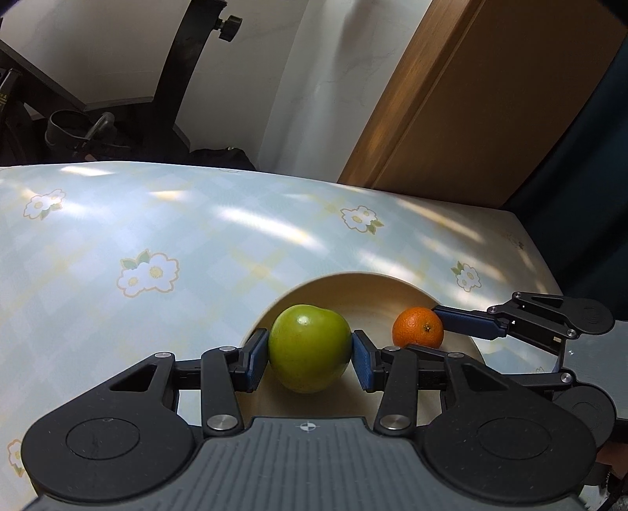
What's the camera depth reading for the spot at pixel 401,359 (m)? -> 0.097 metres.
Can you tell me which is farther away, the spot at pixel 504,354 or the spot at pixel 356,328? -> The spot at pixel 504,354.
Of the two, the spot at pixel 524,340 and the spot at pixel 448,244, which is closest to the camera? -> The spot at pixel 524,340.
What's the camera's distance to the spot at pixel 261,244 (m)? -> 0.231 metres.
